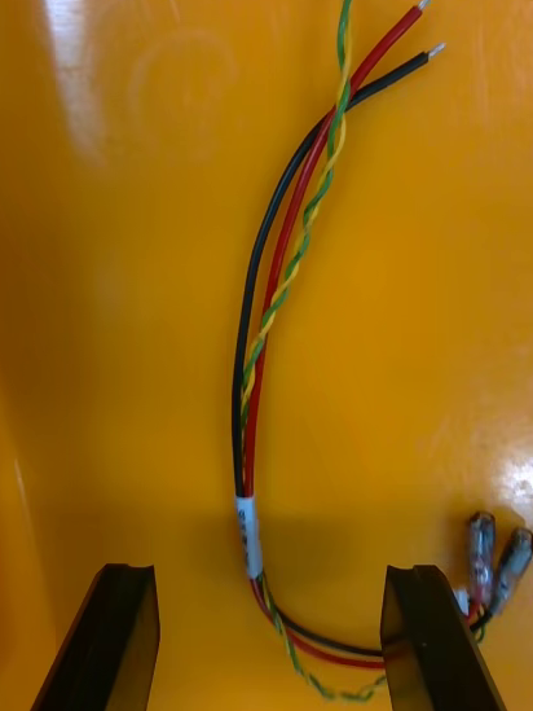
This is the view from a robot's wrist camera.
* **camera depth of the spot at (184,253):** 0.099 m
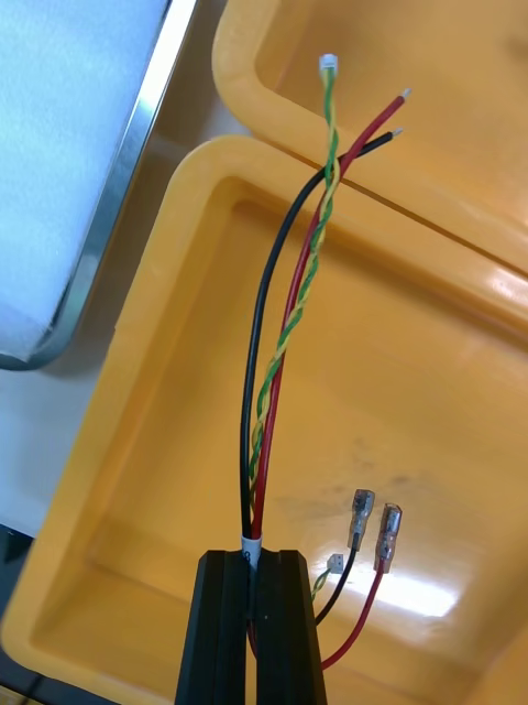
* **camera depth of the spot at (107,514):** 0.290 m
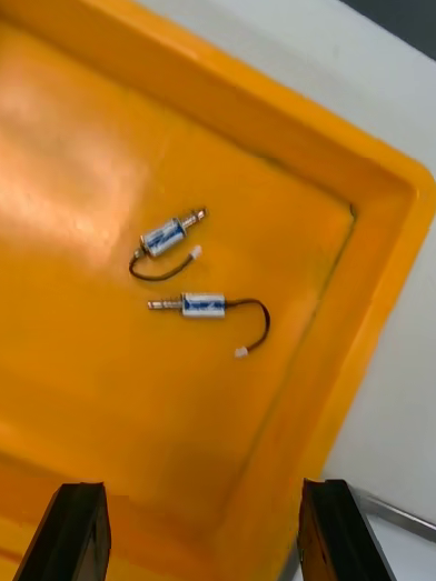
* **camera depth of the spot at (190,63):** 0.256 m
